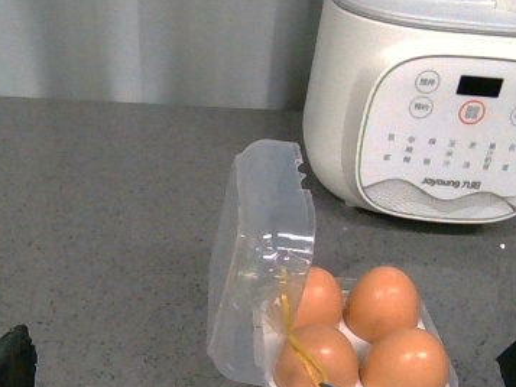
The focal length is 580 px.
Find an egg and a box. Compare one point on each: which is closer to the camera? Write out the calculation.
Egg: at (406, 366), depth ≈ 27.1 cm
Box: at (265, 238), depth ≈ 22.3 cm
Depths: 22.3 < 27.1
Closer: box
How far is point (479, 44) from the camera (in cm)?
39.0
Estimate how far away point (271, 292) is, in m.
0.235
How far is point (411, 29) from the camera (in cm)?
39.7
